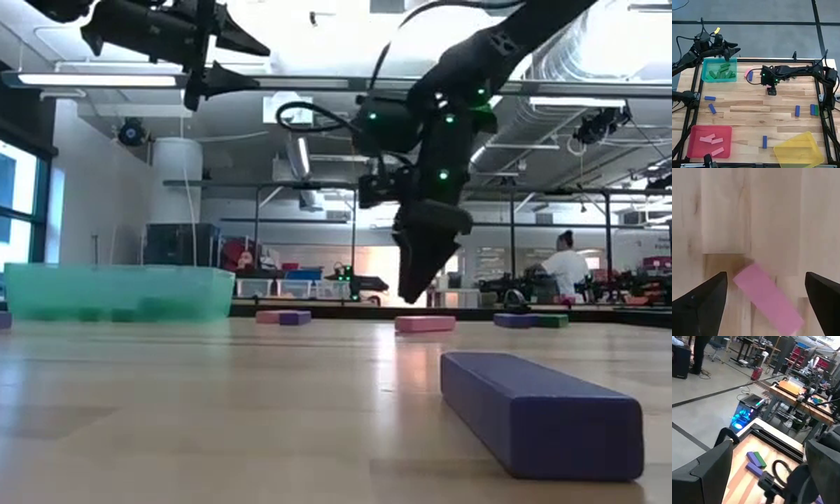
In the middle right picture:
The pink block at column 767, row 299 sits 4 cm from the gripper's fingertips.
